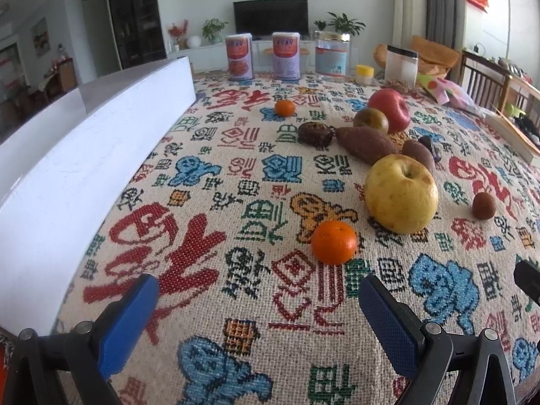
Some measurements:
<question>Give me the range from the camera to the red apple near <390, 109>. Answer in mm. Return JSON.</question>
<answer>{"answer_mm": 265}</answer>
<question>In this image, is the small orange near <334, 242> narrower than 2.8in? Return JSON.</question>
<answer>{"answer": true}</answer>
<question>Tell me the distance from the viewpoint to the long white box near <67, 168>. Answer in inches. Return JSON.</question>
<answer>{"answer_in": 6.2}</answer>
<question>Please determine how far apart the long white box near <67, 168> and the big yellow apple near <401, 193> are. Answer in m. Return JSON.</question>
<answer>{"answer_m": 0.270}</answer>
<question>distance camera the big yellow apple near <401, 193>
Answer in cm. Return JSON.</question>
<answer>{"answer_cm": 15.3}</answer>
